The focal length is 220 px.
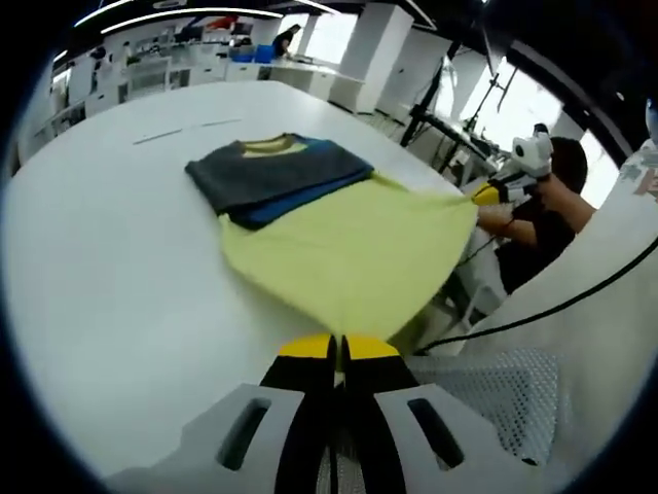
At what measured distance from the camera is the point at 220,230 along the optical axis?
24.1 cm

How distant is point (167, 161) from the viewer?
11.24 inches

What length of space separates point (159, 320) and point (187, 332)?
0.035 meters

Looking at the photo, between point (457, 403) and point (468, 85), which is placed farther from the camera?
point (468, 85)

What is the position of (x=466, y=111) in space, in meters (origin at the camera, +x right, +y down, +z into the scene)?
(2.479, -2.551, 3.102)

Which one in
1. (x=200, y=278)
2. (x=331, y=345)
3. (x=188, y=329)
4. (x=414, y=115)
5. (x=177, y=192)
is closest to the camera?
(x=331, y=345)

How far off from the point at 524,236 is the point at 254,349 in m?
0.783

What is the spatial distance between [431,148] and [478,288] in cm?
170.6

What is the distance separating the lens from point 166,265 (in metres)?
0.188

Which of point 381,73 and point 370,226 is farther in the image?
point 381,73

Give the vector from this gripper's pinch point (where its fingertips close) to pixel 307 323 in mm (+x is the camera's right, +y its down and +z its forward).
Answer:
(-26, 27, 77)

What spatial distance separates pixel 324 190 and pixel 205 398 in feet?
0.986

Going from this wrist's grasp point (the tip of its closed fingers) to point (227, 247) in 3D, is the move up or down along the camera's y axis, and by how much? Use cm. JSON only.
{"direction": "up", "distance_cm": 4.7}

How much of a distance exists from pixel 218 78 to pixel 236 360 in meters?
2.494

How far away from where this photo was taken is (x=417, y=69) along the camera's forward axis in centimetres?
322.2

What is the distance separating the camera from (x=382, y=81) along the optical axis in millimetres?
3405

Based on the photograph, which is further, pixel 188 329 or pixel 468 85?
pixel 468 85

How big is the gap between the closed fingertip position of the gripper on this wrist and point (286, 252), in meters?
0.108

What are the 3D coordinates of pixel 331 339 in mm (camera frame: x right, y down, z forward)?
(-3, 50, 108)

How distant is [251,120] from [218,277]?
44.8 cm

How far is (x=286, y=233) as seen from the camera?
0.240 meters

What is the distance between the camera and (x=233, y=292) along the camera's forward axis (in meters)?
0.199

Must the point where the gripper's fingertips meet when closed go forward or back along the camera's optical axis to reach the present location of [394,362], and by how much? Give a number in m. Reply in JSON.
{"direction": "back", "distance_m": 0.043}

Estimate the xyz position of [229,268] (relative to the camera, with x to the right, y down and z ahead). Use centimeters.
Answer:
(-11.6, 2.6, 21.4)

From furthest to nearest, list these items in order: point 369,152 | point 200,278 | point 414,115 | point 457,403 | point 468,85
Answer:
point 468,85 → point 414,115 → point 369,152 → point 200,278 → point 457,403

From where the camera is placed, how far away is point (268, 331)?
0.185m

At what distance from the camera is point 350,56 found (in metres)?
3.011
